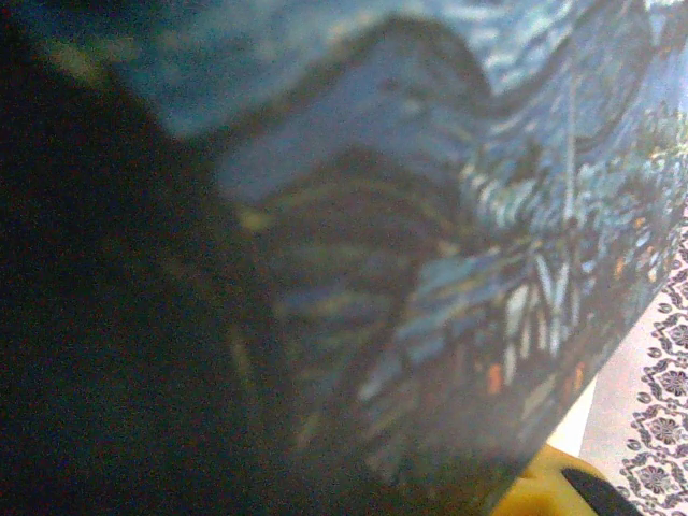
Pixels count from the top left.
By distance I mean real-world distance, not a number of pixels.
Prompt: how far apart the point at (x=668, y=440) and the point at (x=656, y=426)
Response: ~17 mm

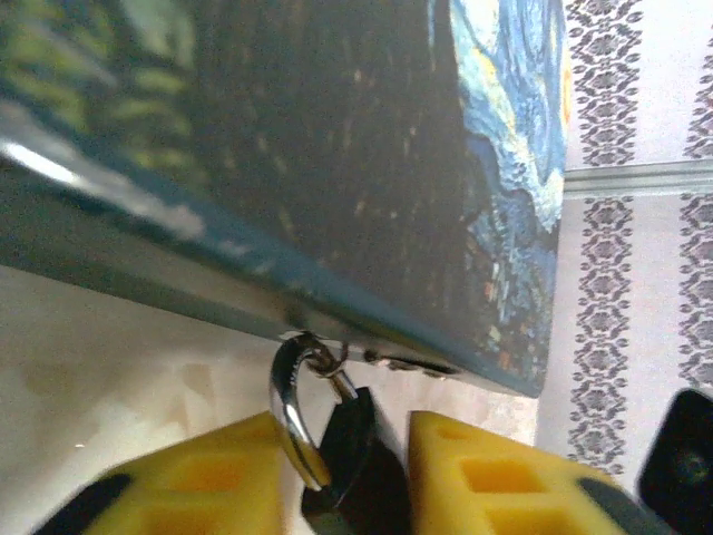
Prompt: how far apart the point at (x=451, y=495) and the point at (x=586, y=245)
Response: ~768 mm

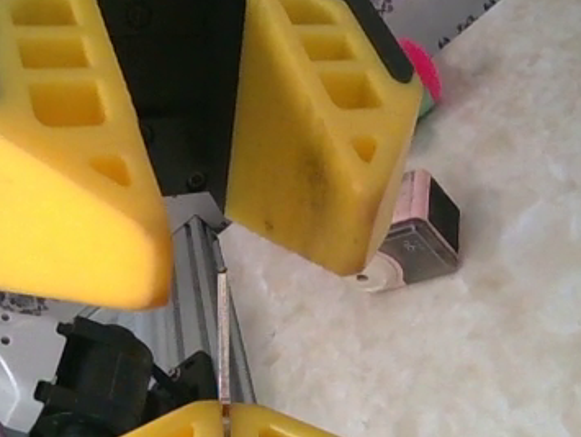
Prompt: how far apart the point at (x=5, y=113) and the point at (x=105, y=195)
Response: ~20 mm

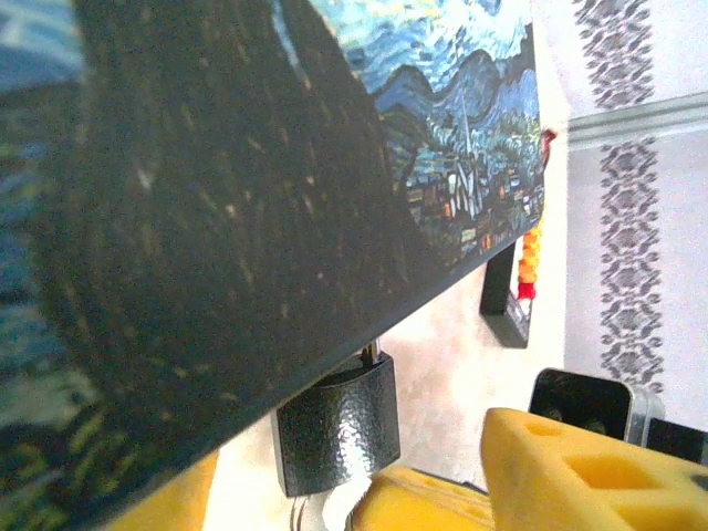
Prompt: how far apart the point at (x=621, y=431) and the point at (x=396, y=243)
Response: ~137 mm

